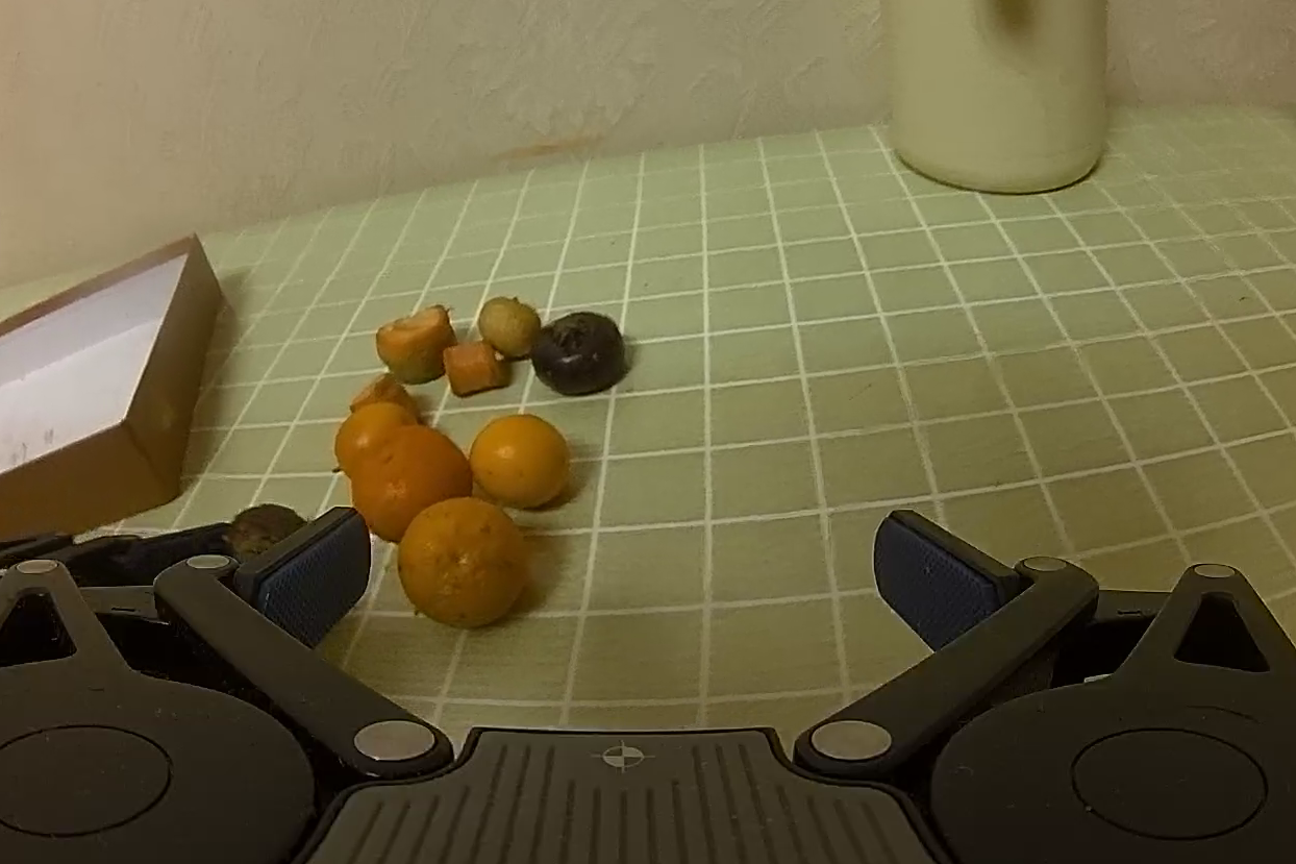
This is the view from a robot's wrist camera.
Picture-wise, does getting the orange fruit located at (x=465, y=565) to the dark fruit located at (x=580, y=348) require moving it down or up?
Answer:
up
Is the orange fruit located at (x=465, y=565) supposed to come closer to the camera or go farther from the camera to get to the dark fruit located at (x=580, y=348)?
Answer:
farther
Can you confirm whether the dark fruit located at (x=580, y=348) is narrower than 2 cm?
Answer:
no
